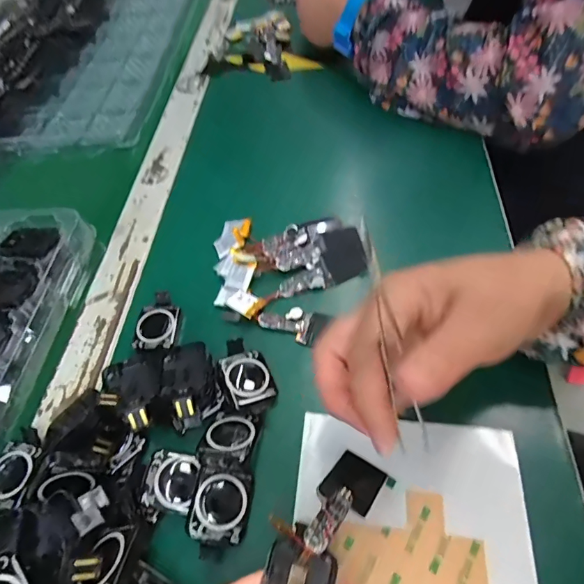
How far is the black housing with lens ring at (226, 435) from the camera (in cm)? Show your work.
Edge pixels: (201, 438), (258, 438)
Actual span: about 3.4 cm
Apparent span = 258 - 201 = 57 px
Focal length: about 440 px
Depth = focal length * actual span / apparent span = 440 * 3.4 / 57 = 26.2 cm
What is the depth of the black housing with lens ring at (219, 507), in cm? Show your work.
Edge pixels: (234, 466), (215, 560)
Actual span: about 5.4 cm
Apparent span = sqrt((234 - 215)^2 + (560 - 466)^2) = 96 px
Depth = focal length * actual span / apparent span = 440 * 5.4 / 96 = 24.8 cm
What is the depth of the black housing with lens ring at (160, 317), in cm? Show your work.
Edge pixels: (157, 292), (157, 349)
Actual span: about 4.3 cm
Apparent span = 349 - 292 = 57 px
Depth = focal length * actual span / apparent span = 440 * 4.3 / 57 = 33.2 cm
